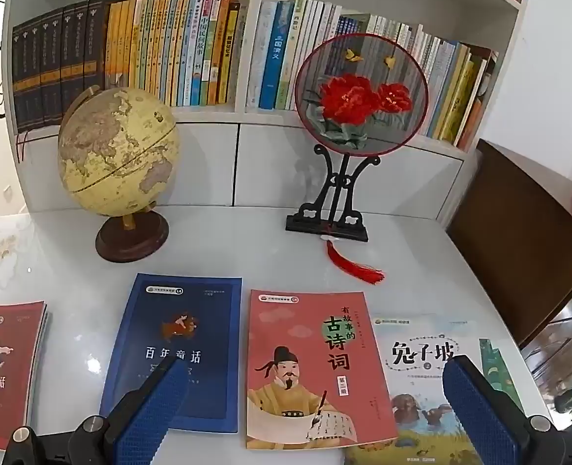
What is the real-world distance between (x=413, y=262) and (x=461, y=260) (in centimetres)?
13.4

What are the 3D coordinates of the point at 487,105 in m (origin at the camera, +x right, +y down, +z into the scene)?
(0.409, -0.285, 0.493)

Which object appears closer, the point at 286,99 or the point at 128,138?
the point at 128,138

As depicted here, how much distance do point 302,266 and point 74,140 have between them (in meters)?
0.388

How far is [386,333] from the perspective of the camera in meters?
0.374

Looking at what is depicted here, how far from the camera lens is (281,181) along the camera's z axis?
0.582 metres

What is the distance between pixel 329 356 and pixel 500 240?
1.410 feet

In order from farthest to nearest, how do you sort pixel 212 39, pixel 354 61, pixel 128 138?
pixel 212 39 > pixel 354 61 > pixel 128 138

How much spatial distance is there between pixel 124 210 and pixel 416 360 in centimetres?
43.9

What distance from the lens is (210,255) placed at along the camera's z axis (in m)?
0.479

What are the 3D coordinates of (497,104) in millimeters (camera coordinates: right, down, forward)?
(439, -295, 491)

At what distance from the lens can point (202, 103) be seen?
513 mm

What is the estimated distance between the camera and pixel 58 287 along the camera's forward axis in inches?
14.82

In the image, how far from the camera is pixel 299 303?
1.367 ft

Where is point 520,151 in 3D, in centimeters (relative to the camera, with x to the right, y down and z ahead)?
(56.0, -22.3, 56.1)

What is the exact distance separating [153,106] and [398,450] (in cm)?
51.2

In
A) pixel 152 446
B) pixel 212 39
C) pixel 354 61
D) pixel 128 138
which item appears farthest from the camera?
pixel 212 39

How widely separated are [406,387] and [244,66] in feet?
1.703

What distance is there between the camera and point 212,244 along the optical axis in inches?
19.73

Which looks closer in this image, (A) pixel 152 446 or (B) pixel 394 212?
(A) pixel 152 446

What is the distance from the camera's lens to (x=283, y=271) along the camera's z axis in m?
0.469

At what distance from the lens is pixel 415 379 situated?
312 millimetres

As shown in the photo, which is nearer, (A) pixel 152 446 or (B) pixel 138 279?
(A) pixel 152 446
